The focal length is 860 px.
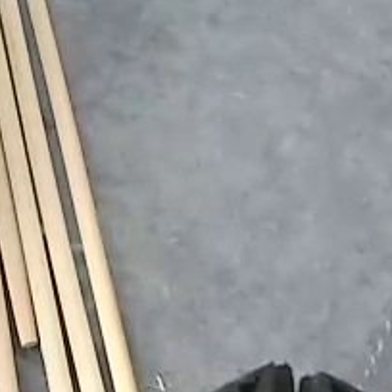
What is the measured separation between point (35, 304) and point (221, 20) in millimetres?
116

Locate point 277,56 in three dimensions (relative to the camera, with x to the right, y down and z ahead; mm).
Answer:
(27, -47, 293)

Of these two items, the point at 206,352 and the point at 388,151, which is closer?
the point at 206,352

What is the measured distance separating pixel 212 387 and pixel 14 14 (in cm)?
13.3

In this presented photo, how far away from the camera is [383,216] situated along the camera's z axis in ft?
0.869

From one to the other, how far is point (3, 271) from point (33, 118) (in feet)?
0.157

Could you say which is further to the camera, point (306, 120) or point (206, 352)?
point (306, 120)

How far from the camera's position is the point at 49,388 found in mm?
233

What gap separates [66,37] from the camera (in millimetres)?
290

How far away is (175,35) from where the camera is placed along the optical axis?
0.963ft

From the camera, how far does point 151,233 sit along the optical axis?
258mm

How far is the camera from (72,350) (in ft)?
0.777

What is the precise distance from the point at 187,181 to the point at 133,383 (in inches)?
2.57

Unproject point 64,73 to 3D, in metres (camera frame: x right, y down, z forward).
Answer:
(-0.039, -0.037, 0.283)

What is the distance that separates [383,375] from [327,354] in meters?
0.017

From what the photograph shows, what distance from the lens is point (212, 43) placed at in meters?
0.293

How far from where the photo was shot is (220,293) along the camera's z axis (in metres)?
0.249

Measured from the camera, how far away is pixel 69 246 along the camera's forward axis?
9.87 inches

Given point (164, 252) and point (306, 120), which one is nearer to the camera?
point (164, 252)

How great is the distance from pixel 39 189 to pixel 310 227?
78 mm

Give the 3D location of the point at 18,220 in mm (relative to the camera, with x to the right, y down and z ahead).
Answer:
(-48, 7, 253)
